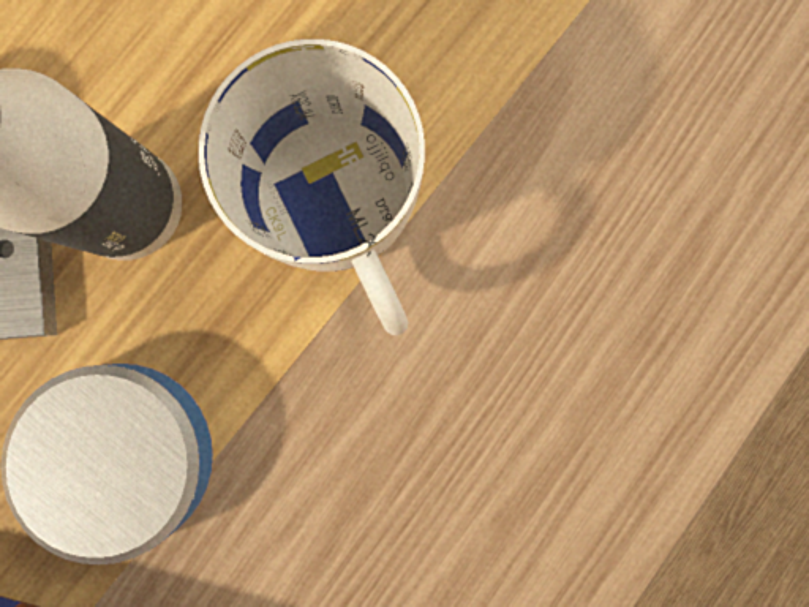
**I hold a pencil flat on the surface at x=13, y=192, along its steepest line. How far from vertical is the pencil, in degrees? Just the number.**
22

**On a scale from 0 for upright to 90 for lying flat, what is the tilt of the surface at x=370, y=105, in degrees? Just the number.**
4

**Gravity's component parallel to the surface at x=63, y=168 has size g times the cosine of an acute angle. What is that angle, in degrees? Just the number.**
22

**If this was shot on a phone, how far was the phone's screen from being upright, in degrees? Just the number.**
87

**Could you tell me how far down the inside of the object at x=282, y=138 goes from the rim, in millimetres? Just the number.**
89

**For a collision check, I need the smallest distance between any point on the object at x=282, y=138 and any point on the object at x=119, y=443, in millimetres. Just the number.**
74

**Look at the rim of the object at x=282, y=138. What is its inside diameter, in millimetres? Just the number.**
78

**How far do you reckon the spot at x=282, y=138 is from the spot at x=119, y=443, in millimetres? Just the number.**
155

